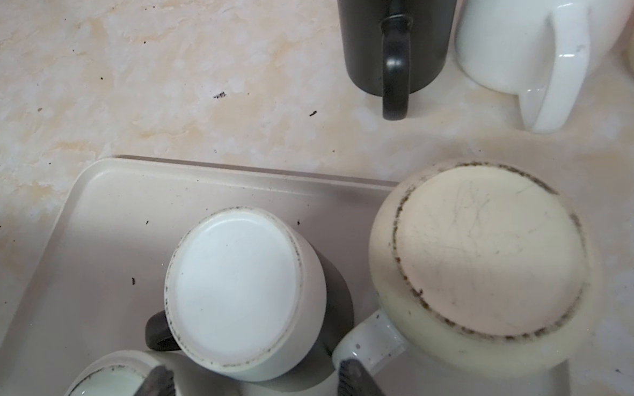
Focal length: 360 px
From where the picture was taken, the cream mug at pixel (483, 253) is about 16cm away.
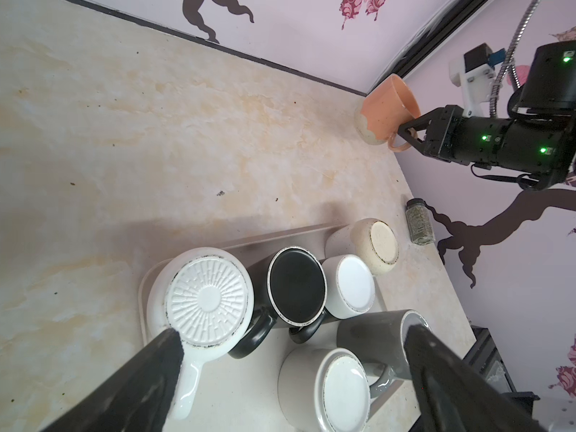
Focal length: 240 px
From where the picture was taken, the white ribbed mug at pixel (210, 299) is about 22cm away.
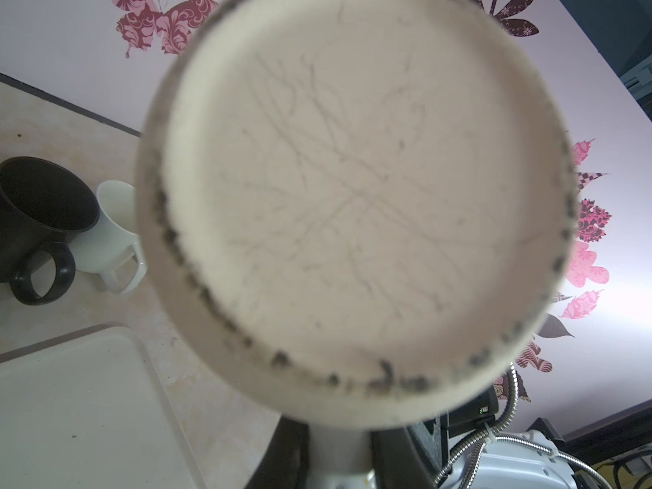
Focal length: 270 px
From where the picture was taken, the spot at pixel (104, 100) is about 54cm away.
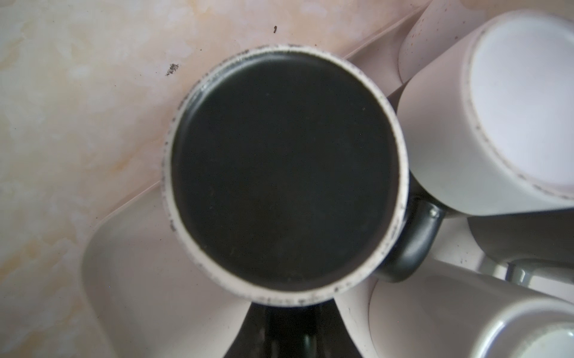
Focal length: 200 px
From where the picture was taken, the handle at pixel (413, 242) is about 10cm away.
